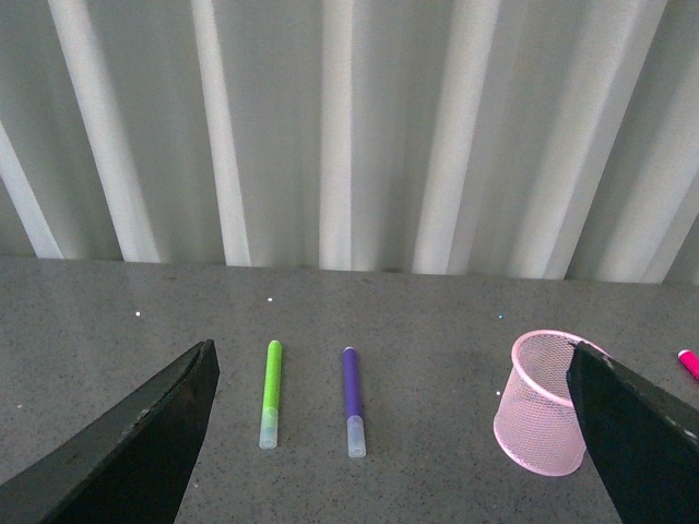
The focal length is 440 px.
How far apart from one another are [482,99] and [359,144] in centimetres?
15.7

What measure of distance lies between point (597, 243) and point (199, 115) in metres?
0.625

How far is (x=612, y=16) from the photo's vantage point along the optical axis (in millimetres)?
480

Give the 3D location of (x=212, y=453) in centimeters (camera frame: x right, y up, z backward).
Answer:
(-12.4, -16.8, -39.2)

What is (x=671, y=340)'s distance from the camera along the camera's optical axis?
1.843 feet

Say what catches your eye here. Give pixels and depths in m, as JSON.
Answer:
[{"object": "cup", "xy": [537, 405], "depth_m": 0.344}, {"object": "purple pen", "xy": [352, 401], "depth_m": 0.437}]

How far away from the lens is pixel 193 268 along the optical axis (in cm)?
66.0

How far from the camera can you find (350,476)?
1.239ft

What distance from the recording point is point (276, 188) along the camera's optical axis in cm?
62.3

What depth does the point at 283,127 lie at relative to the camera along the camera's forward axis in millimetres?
585

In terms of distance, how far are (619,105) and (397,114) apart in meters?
0.274

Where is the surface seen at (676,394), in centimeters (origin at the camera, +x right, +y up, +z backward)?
(36.3, -14.0, -47.9)

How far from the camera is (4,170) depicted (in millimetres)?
584

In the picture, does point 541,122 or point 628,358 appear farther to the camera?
point 541,122

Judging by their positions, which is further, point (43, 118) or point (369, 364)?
point (43, 118)

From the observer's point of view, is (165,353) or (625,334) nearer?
(165,353)

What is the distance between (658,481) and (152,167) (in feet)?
2.102

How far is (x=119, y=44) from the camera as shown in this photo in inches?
19.94
